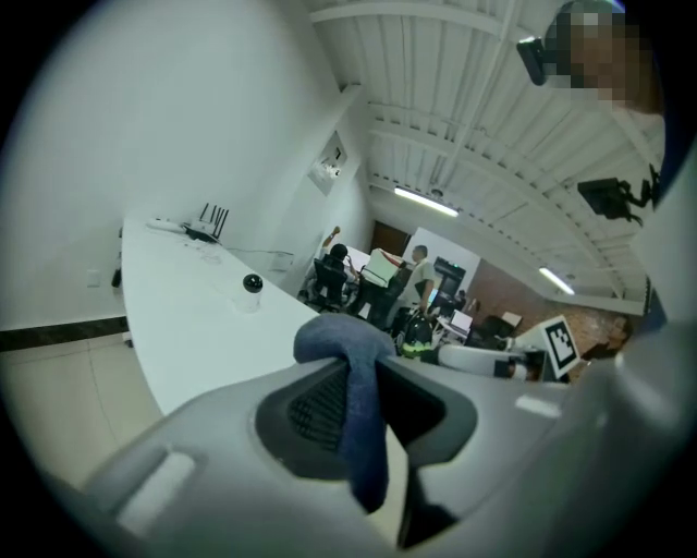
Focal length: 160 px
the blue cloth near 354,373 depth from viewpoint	0.09 m
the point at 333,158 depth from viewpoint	1.57 m
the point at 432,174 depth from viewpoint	2.25 m
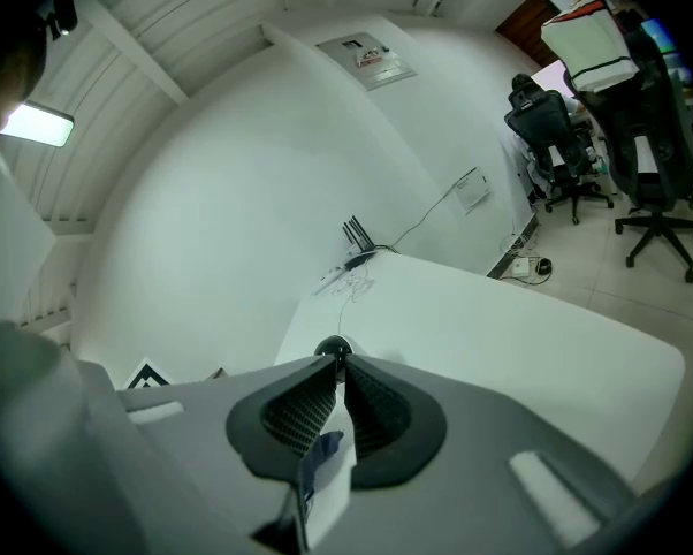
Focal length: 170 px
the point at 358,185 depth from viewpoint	1.03 m
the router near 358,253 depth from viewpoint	0.86 m
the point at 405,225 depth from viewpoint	1.01 m
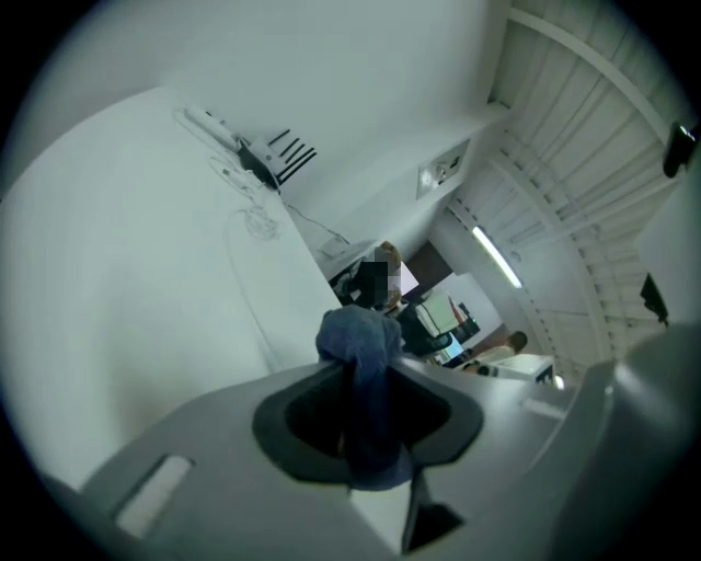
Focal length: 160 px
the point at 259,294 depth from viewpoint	0.22 m
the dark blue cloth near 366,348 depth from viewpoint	0.10 m
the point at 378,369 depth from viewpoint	0.10 m
